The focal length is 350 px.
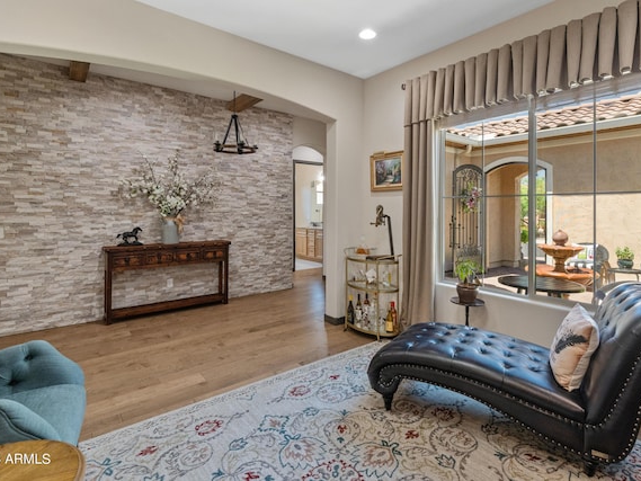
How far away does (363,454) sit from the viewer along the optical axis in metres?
1.96

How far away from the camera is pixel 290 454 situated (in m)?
1.97

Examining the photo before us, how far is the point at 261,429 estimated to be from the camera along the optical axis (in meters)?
2.19

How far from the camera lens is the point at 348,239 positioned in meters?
4.33

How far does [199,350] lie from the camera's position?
351 centimetres

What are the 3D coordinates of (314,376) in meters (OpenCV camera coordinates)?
(-0.04, 1.12, 2.89)

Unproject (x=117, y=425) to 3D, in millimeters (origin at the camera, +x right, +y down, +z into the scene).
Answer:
(-1305, 1191, 2298)

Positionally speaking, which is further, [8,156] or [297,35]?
[8,156]

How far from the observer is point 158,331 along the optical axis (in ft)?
13.5

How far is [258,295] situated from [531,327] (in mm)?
4071

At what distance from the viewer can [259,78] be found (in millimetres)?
3495

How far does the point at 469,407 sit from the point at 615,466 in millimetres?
793

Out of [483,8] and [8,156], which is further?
[8,156]

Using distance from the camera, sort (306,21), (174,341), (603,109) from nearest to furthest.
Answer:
(603,109), (306,21), (174,341)

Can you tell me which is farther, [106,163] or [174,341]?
[106,163]

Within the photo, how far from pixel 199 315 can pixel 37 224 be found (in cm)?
212

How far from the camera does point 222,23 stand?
3.11 metres

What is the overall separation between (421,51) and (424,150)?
3.40 ft

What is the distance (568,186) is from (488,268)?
1.00m

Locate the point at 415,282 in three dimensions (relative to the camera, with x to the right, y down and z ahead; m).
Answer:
(0.99, 0.44, 3.64)

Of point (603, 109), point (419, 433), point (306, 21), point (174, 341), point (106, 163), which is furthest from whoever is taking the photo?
point (106, 163)

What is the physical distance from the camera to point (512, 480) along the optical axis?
174 centimetres

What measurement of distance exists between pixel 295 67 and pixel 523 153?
96.1 inches
